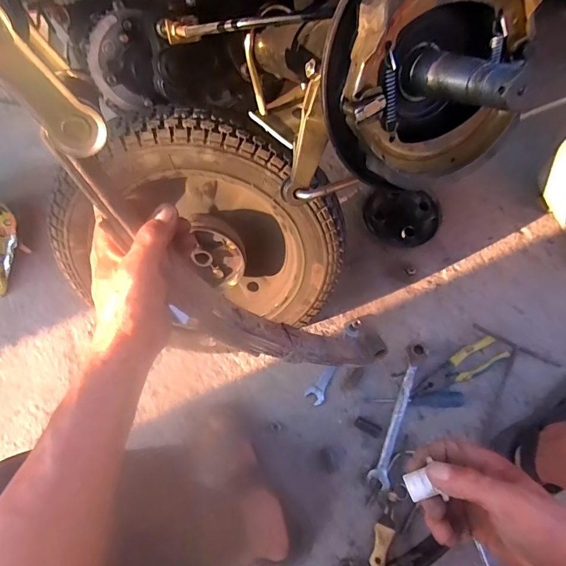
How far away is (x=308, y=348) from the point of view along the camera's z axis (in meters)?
0.534

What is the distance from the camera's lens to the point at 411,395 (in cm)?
75.3

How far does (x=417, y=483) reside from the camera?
0.340 metres

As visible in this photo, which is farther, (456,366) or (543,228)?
(543,228)

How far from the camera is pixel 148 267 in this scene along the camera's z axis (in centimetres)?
31.2

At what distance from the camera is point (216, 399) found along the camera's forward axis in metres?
0.771

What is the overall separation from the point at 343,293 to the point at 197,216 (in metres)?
0.377

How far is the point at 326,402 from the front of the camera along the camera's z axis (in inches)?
30.48

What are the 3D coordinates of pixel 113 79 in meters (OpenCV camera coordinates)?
(-0.198, -0.238, 0.474)

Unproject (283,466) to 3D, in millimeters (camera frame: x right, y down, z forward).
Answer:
(1, 333, 737)

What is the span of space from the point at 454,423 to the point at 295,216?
506mm

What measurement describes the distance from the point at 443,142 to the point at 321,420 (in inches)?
24.24

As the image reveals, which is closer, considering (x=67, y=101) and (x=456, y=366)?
(x=67, y=101)

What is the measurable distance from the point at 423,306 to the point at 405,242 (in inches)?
5.49

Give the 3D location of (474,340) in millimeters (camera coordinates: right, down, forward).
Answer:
(380, 114, 805)

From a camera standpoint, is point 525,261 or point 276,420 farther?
point 525,261

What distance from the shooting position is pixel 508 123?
25.7 cm

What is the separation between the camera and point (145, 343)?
32.9 centimetres

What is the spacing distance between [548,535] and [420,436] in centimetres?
49.3

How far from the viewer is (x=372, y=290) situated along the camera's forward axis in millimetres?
850

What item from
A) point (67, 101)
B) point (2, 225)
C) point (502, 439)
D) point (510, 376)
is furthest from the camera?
point (2, 225)

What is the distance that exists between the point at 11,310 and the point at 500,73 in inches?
37.68

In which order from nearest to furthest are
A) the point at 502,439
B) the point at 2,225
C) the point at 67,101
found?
the point at 67,101, the point at 502,439, the point at 2,225
